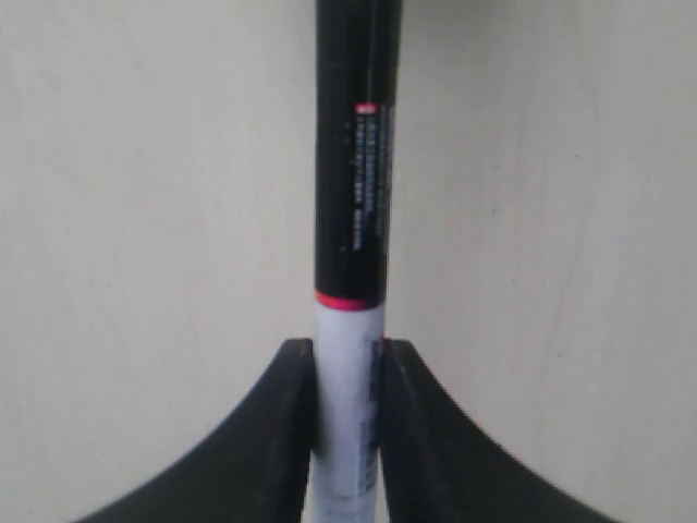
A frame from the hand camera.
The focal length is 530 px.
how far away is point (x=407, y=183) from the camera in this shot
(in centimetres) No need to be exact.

Looks like 15 cm.

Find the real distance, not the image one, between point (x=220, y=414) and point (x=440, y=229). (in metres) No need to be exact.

Looks like 0.12 m.

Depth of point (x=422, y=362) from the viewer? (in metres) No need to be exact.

Maybe 0.10 m.

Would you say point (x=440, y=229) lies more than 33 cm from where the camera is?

no

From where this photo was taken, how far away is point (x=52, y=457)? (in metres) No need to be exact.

0.25 m, roughly.

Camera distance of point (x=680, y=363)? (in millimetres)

About 151 mm.

